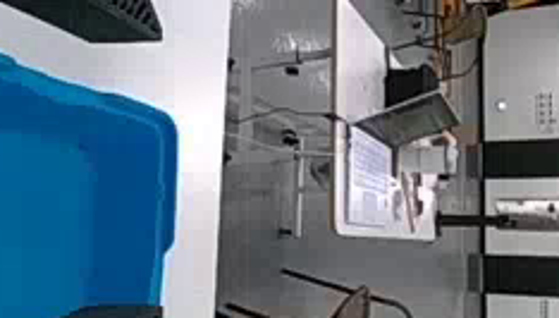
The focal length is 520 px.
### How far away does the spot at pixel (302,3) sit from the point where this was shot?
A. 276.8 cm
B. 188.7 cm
A

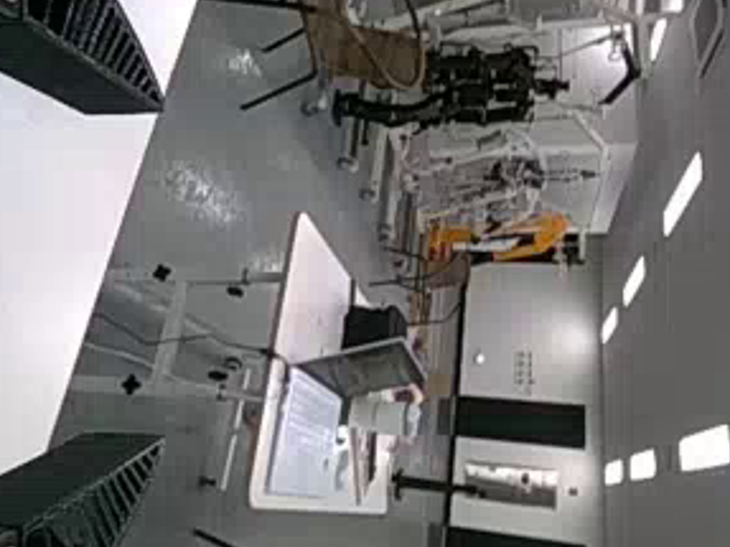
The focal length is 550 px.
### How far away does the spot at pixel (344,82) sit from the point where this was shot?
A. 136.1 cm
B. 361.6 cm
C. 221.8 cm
B

